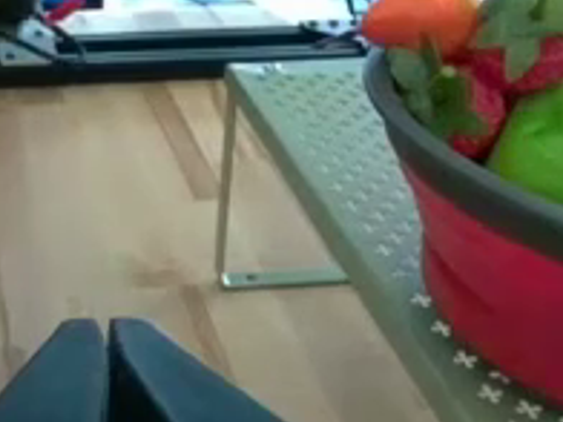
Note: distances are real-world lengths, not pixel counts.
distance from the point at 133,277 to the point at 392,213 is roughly 9 inches
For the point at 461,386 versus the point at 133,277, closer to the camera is the point at 461,386.
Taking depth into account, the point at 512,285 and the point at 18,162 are 19 inches apart.
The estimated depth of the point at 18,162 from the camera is 26 inches.
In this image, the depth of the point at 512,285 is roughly 11 inches.
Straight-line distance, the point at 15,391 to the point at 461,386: 10 inches.
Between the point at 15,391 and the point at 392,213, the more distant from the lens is the point at 392,213.
